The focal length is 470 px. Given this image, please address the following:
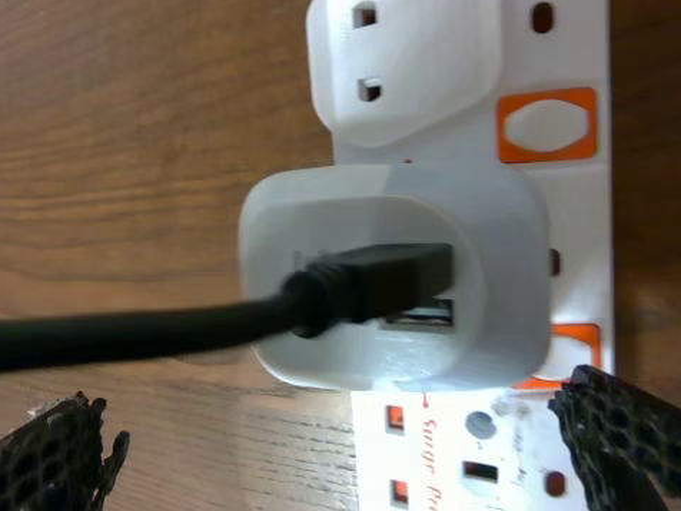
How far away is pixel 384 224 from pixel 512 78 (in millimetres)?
49

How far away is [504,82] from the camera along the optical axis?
0.351ft

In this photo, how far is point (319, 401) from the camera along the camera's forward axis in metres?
0.172

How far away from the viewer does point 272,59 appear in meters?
0.162

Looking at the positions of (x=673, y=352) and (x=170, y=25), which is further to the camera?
(x=170, y=25)

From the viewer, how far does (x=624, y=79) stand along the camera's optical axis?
123 millimetres

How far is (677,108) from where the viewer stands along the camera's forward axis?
0.392ft

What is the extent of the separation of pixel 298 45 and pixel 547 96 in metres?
0.088

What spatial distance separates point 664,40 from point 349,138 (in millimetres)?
81

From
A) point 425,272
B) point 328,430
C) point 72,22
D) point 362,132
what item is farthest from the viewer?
point 72,22

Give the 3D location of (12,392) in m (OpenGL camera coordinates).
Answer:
(-0.189, -0.079, -0.255)

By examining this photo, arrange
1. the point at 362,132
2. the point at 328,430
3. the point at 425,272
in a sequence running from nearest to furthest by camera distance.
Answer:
1. the point at 425,272
2. the point at 362,132
3. the point at 328,430

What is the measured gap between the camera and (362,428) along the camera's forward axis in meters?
0.139

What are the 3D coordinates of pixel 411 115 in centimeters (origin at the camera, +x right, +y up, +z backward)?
(1.7, 3.4, -11.4)

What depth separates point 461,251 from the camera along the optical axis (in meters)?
0.084

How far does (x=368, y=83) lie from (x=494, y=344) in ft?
0.232

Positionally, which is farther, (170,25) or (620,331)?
(170,25)

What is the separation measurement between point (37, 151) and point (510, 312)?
0.232 m

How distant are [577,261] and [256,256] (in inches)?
2.95

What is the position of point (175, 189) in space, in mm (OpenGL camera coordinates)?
(-68, 27, -187)

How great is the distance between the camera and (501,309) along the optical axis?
0.087 meters

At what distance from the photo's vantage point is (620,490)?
83mm
